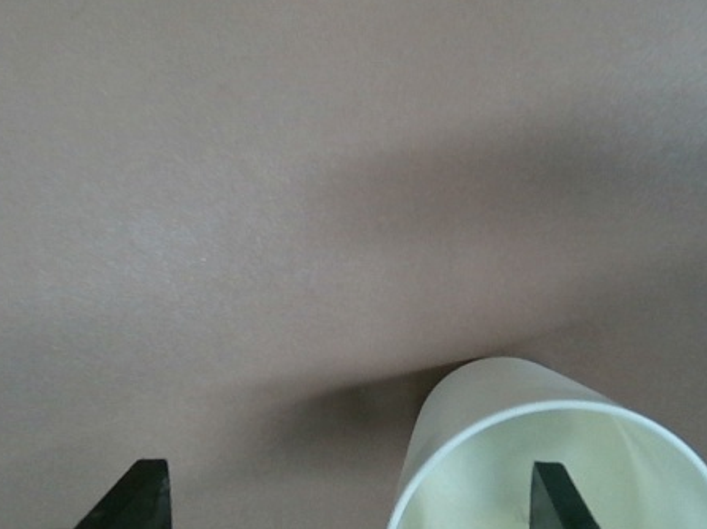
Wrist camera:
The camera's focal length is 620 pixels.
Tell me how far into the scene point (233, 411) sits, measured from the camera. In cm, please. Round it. 21 cm
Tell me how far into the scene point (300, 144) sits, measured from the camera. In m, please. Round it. 0.20 m
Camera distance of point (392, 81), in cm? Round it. 20 cm
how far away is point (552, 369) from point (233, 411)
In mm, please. 108 mm
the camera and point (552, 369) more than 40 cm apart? nope
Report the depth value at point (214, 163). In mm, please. 205 mm
